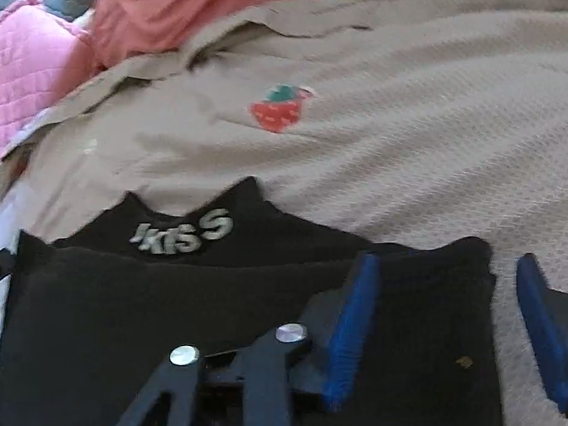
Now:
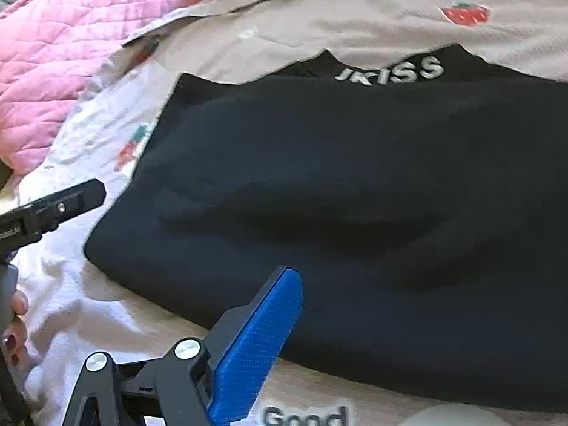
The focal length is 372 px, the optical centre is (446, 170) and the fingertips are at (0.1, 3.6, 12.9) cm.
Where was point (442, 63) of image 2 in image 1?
[232, 212]
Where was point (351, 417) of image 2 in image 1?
out of view
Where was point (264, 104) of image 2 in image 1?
[61, 291]
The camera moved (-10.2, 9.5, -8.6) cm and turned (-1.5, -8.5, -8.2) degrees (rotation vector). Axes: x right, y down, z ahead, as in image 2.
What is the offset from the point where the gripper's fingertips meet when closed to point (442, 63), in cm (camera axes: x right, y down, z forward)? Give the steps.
Match in image 1: (232, 212)
Lens distortion: too large to triangulate
Depth by eye ≈ 30.5 cm
Right of the camera ≈ -0.3 cm
Down from the camera ≈ -9.1 cm
From the fingertips = (right, down, depth) - fingertips = (-0.3, -9.1, 30.5) - (0.1, 3.6, 12.9) = (-0.4, -12.7, 17.6) cm
Between the fingers? no
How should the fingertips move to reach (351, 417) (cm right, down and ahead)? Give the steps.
Match in image 1: out of view, so can't triangulate
Depth by eye ≈ 13.5 cm
Right of the camera ≈ -4.2 cm
Down from the camera ≈ 11.0 cm
From the fingertips = (right, down, depth) - fingertips = (-4.2, 11.0, 13.5) - (0.1, 3.6, 12.9) = (-4.3, 7.4, 0.6) cm
Between the fingers? no
